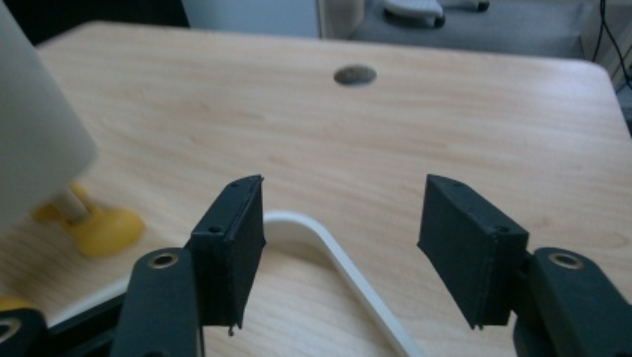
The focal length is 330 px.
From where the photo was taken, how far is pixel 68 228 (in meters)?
0.22

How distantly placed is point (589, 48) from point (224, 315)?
1.90 meters

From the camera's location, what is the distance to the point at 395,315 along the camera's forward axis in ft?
0.60

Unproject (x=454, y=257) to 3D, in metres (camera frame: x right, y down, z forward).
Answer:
(0.036, 0.021, 0.085)

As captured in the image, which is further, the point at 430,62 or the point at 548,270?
the point at 430,62

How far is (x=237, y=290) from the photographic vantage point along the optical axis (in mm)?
74

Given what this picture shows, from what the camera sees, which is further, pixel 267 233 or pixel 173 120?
pixel 173 120

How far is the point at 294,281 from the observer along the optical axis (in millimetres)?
205

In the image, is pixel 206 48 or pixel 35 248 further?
pixel 206 48

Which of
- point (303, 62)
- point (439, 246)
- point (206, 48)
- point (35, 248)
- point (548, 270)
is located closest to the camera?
point (548, 270)

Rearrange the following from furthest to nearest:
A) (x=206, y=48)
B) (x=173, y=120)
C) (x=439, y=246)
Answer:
(x=206, y=48)
(x=173, y=120)
(x=439, y=246)

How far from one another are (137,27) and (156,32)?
0.186ft

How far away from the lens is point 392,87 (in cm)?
34.9

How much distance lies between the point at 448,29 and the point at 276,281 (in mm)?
1939

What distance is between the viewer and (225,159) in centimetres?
29.3

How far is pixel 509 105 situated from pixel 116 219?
350 millimetres

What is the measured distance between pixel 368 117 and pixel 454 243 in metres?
0.24

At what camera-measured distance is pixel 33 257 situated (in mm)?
239

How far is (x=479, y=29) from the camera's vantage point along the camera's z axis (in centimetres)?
172.8

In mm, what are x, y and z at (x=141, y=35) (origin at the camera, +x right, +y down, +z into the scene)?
(-290, -239, 540)

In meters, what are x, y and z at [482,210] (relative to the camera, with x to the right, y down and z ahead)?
(0.041, 0.008, 0.080)

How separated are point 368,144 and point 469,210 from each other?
0.21m

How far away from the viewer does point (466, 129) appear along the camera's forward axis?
0.29 metres
